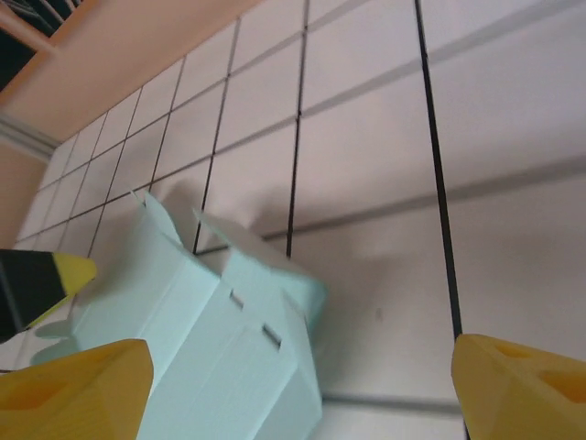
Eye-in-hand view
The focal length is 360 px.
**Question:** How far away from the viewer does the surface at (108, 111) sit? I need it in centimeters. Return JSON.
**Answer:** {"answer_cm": 59.2}

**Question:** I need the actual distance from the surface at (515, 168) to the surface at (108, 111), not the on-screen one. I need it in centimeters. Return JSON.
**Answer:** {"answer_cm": 60.8}

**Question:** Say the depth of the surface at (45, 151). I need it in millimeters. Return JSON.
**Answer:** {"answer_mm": 745}

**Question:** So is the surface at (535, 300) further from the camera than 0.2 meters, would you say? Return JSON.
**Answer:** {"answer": false}

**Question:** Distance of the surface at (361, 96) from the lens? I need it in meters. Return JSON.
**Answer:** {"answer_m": 0.256}

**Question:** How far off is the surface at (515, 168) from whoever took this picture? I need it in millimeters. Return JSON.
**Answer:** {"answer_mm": 174}

